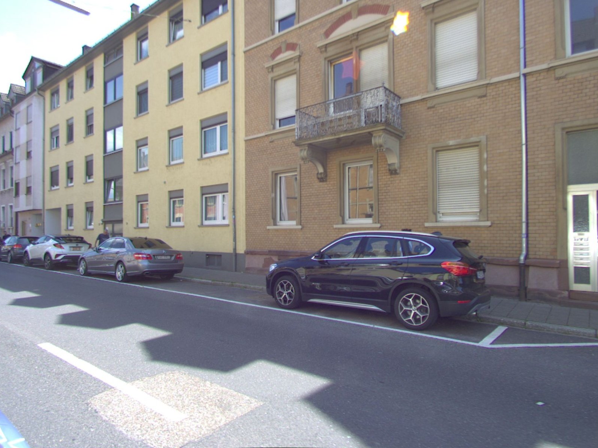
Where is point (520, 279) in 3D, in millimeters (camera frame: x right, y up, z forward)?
(4905, -1202, 8528)

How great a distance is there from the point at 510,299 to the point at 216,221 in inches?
426

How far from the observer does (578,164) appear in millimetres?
8052

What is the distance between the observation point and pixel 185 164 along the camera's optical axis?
16.1 m

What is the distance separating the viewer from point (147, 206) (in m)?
18.8

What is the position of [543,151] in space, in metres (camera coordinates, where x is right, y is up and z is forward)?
(5.20, 1.51, 8.21)

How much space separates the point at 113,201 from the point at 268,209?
11490mm

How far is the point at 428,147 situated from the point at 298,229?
4599 millimetres

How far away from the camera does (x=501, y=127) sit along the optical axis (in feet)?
29.0

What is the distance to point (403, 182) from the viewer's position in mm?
10166

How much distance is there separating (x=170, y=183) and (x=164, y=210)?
1317mm

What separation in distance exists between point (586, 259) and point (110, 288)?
11744mm

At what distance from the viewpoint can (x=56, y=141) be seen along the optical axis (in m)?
25.8

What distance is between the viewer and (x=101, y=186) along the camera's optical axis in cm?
2095

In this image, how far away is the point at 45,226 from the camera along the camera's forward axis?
2622 centimetres

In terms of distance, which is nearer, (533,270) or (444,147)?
(533,270)

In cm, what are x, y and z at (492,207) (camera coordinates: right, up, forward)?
(448, 37, 890)

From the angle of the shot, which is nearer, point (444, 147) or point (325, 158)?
point (444, 147)

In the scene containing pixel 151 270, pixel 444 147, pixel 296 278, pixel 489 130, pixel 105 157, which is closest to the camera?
pixel 296 278

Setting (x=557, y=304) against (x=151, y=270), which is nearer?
(x=557, y=304)

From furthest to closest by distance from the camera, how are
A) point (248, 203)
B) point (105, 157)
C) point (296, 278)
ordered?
point (105, 157) > point (248, 203) > point (296, 278)

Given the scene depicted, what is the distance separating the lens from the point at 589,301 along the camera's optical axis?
782 cm

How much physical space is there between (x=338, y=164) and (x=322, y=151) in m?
0.62
